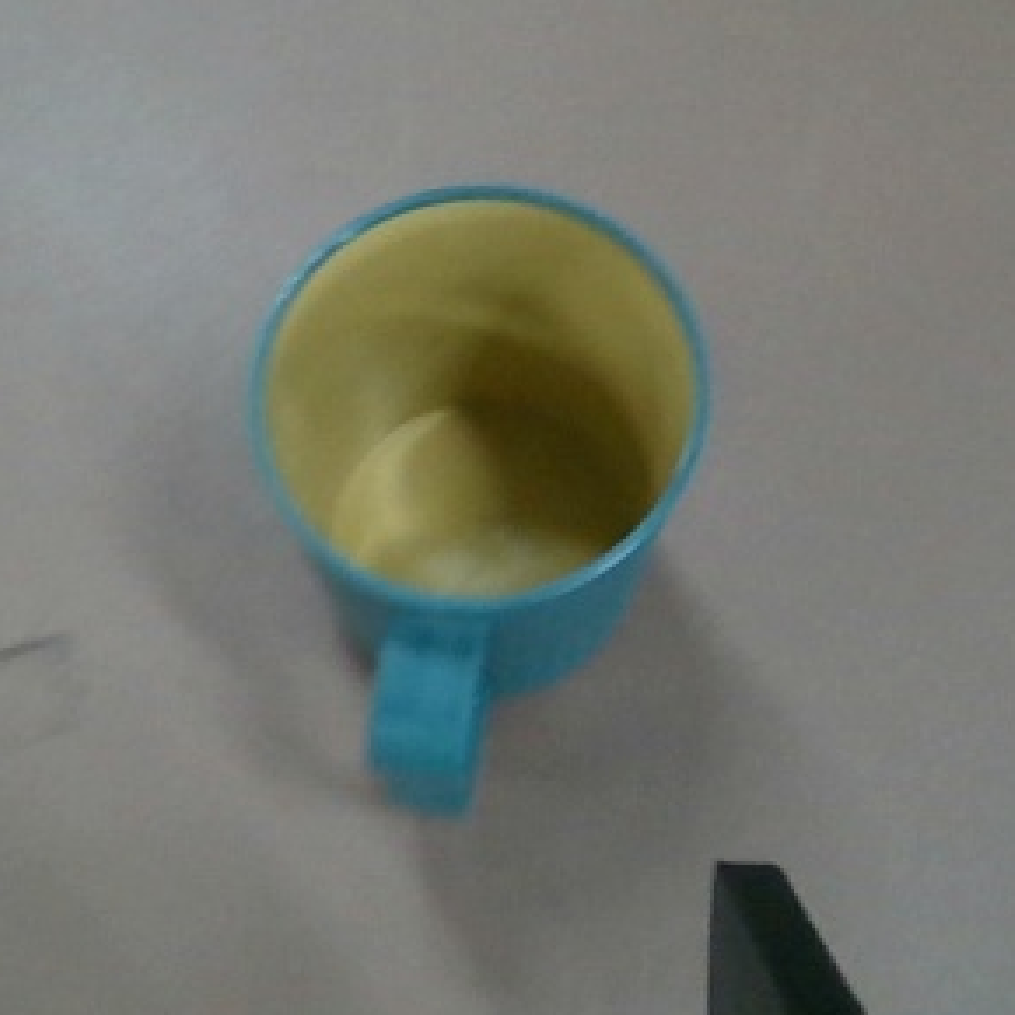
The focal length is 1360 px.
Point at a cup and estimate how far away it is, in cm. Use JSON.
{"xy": [477, 386], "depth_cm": 33.2}
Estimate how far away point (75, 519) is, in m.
0.338
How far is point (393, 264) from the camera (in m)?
0.271
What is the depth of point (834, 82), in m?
0.375
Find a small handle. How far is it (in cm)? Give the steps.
Pixel: (432, 701)
Opposite edges: (372, 717), (484, 717)
Apparent size = 484 − 372 = 112 px
Physical size ≈ 1.9 cm
Distance = focal length × physical size / apparent size = 1360 × 1.9 / 112 = 23.1 cm
